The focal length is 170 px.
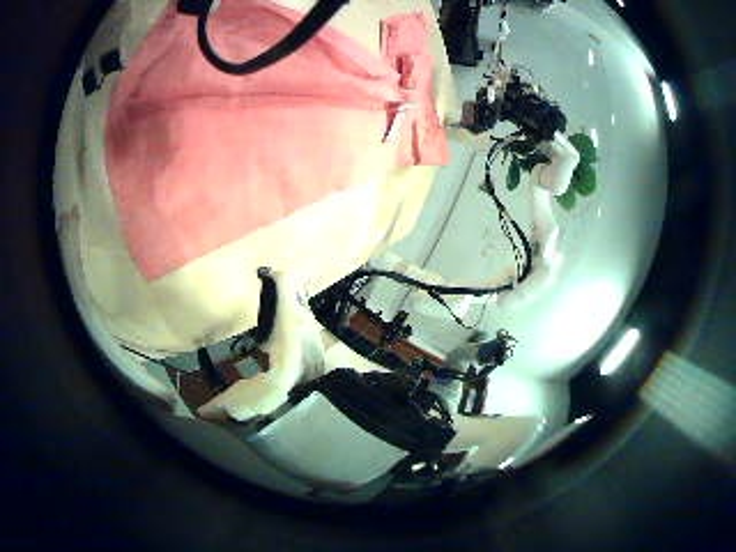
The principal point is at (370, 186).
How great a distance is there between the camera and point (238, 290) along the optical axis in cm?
18.2

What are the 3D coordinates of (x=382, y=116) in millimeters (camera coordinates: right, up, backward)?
(21, 123, -291)

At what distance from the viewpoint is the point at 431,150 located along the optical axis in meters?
0.412

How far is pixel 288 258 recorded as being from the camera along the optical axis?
251mm

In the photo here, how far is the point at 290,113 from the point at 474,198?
4.569 feet

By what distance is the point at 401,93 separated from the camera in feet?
0.943

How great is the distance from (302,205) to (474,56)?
1.606 meters

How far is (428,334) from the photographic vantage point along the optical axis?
1361 millimetres

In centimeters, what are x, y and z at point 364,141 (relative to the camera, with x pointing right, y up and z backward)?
(-1.0, 7.4, -28.1)

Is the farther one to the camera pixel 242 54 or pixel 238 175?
pixel 238 175

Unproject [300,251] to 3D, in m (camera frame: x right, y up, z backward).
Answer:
(-0.118, -0.110, -0.269)

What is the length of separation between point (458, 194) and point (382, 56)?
4.161 ft

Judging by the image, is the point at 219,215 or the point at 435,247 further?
the point at 435,247

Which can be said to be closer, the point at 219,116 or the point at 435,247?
the point at 219,116

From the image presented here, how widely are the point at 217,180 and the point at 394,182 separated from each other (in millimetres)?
421

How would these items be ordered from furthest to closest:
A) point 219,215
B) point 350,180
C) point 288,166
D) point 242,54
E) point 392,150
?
point 392,150
point 350,180
point 288,166
point 219,215
point 242,54

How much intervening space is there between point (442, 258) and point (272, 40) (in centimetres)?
158.3

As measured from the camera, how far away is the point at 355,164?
11.24 inches

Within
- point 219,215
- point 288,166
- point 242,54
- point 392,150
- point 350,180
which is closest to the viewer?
point 242,54

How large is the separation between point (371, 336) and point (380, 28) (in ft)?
6.704

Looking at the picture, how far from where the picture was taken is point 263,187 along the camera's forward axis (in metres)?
0.166

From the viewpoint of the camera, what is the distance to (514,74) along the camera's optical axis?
27.7 cm

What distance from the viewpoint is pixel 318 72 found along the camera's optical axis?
162mm
